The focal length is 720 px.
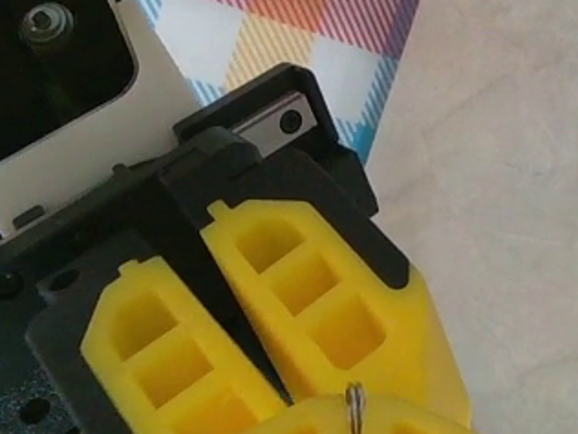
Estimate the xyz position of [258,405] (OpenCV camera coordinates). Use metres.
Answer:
(-0.004, 0.028, 0.112)

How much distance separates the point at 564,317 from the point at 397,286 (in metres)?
0.418

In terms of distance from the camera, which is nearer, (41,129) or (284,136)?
(41,129)

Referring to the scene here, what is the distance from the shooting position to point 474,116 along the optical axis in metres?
0.631

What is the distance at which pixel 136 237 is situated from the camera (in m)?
0.142

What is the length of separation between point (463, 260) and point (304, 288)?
50.8 cm

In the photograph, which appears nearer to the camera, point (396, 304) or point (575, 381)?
point (396, 304)

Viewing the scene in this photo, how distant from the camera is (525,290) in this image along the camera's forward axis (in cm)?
53.5

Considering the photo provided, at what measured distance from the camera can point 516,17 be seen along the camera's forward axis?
1.961 ft

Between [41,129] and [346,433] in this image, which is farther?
[41,129]

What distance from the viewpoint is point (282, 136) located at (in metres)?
0.171

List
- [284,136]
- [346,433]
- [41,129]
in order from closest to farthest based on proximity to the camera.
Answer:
[346,433] → [41,129] → [284,136]

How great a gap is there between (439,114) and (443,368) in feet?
1.941

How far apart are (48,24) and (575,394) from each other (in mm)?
449

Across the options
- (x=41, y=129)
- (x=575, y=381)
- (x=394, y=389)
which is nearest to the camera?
(x=394, y=389)

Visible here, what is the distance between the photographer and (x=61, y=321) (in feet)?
0.423

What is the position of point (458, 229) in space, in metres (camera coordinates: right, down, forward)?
(0.149, 0.011, 0.624)

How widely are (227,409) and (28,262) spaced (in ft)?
0.179

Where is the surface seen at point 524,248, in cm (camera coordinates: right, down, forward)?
(18.1, 2.4, 54.4)

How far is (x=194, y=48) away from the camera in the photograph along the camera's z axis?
0.778 meters

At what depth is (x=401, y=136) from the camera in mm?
744

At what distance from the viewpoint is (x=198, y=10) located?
0.765 metres

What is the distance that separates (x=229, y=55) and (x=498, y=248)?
0.380 m
